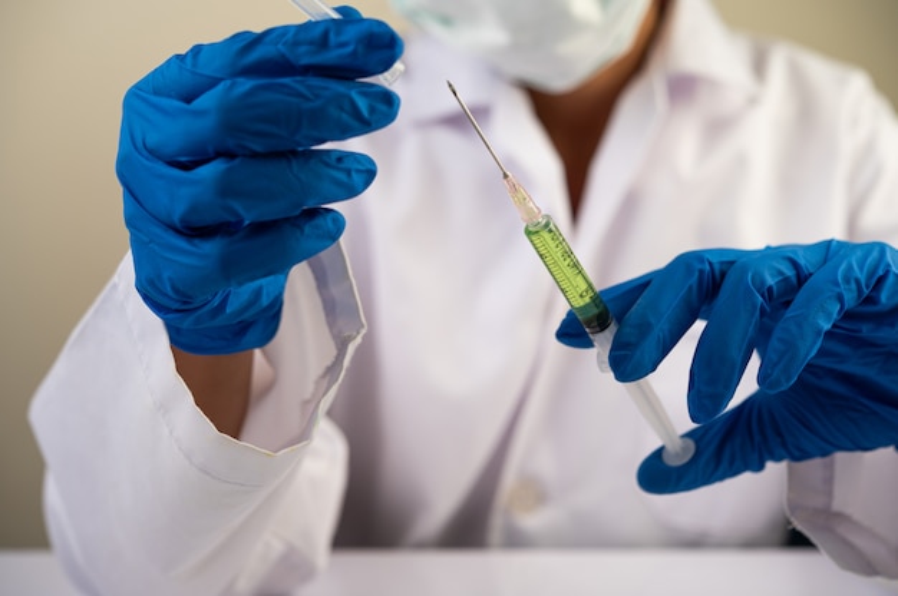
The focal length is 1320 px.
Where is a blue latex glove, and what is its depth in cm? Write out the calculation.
Position in the image: (246, 169)
Edge pixels: (165, 324), (343, 9)
Apparent size = √((343 - 165)² + (324 - 9)²) = 362 px
True size ≈ 13.0 cm
Distance = focal length × true size / apparent size = 1320 × 13.0 / 362 = 47.4 cm
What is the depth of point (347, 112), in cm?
47.3
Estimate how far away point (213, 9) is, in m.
0.514
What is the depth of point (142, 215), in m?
0.493
